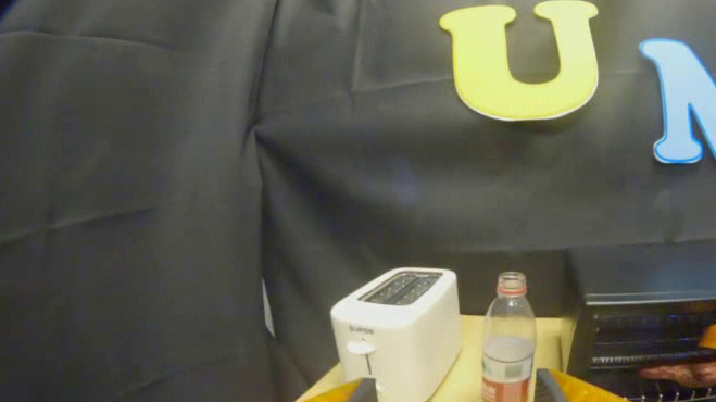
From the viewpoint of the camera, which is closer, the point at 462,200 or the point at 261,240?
the point at 462,200

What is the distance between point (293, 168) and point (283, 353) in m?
0.596

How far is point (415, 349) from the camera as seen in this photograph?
0.392 m

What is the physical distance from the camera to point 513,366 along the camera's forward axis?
0.321 m

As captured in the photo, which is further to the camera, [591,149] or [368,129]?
[368,129]

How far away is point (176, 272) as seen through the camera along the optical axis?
2.105 feet

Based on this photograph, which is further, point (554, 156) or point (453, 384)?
point (554, 156)

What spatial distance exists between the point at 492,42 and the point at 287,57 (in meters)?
0.550

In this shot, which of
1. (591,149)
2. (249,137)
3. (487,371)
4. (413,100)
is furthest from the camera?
(249,137)

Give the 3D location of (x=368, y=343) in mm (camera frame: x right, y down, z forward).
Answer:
(6, 201, 402)

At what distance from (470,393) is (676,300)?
0.331 metres

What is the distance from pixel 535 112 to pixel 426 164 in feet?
0.867

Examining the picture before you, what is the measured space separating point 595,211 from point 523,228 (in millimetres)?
160

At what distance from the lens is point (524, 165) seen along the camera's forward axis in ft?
2.102

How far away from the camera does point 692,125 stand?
45.2 cm

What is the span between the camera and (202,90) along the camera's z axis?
0.730 metres

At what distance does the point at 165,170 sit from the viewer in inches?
25.59

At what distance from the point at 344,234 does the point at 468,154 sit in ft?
1.183

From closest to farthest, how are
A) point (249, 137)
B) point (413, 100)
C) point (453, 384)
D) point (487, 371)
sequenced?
point (487, 371) → point (453, 384) → point (413, 100) → point (249, 137)

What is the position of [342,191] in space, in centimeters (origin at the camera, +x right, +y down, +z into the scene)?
(-3.7, -2.5, 82.7)

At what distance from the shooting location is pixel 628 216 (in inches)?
21.34

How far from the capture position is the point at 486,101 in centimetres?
66.9

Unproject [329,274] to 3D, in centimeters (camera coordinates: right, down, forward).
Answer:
(-7.6, 20.6, 85.9)
